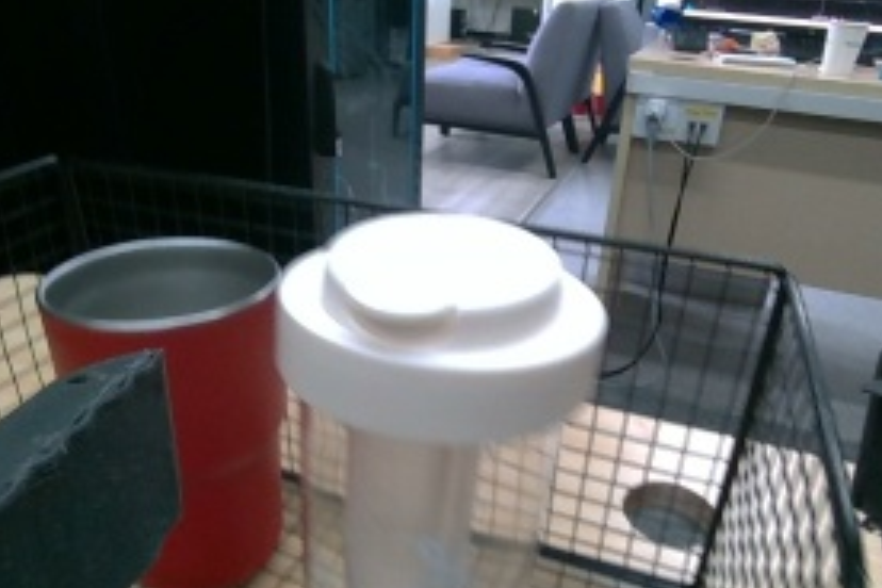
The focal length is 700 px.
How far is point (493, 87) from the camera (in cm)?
311.1
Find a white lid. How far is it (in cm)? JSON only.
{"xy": [439, 321], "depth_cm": 15.0}
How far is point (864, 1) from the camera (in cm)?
157.0
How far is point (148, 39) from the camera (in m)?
1.296
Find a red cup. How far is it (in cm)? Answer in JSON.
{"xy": [170, 295], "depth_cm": 29.6}
